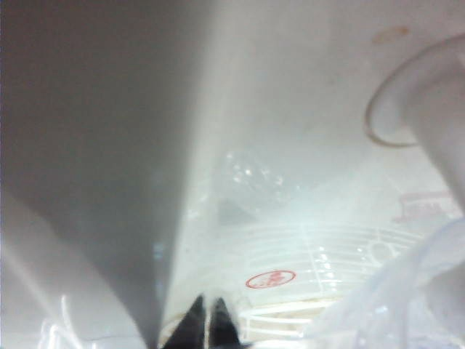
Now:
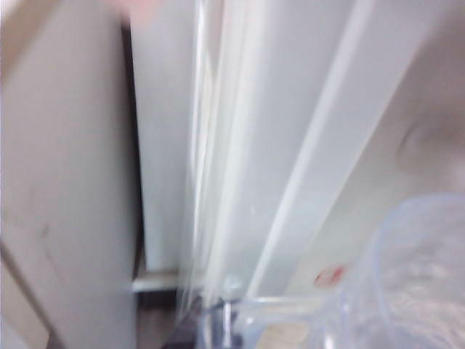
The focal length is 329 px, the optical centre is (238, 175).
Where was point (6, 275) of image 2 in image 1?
out of view
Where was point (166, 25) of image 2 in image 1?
out of view
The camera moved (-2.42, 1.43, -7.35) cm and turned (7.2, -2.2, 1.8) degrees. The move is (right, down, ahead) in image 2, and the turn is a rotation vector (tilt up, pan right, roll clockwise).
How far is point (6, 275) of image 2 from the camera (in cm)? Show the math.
In image 1: out of view, so can't triangulate
Estimated depth ≈ 17.8 cm
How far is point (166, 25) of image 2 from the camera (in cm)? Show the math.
In image 1: out of view, so can't triangulate
Estimated depth ≈ 35.1 cm
